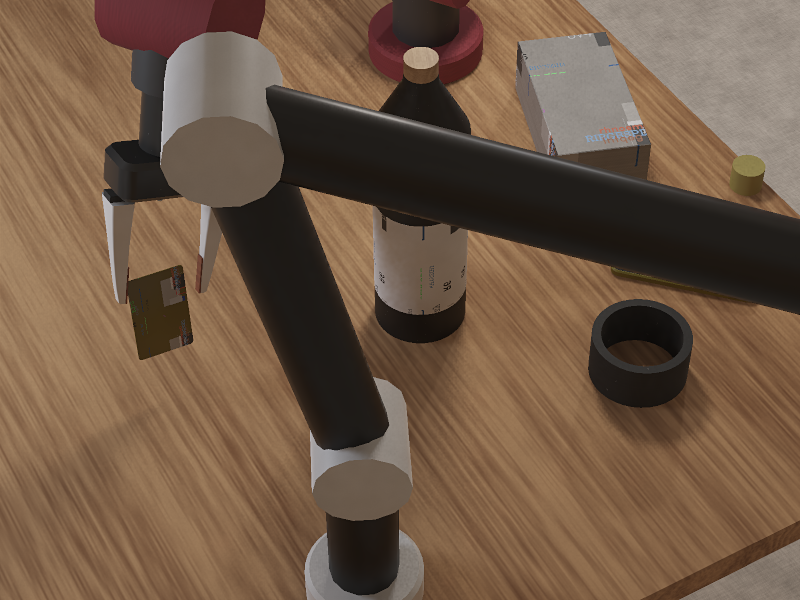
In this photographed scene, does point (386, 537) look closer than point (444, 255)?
Yes

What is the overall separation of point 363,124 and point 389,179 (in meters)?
0.04

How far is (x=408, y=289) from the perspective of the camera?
165.1 cm

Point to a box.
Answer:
[581,103]

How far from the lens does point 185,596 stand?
150.5cm

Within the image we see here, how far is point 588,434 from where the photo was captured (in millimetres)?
1624

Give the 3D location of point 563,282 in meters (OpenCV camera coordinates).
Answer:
(0.161, -0.017, 1.757)

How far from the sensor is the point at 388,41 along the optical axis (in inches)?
77.39

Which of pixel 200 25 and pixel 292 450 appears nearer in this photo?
pixel 200 25

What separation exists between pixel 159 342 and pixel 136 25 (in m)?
0.32

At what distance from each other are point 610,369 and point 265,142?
0.63 metres

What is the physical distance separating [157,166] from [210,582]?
0.36 meters

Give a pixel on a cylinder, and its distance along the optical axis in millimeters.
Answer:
[747,175], 1823 millimeters

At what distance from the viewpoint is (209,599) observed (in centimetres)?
150.3

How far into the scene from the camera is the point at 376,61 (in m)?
1.98

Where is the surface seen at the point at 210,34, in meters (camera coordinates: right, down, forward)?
(-0.120, -0.167, 1.124)

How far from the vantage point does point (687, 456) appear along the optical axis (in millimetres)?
1606

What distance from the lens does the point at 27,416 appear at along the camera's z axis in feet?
5.39

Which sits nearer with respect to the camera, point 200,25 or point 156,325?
point 200,25
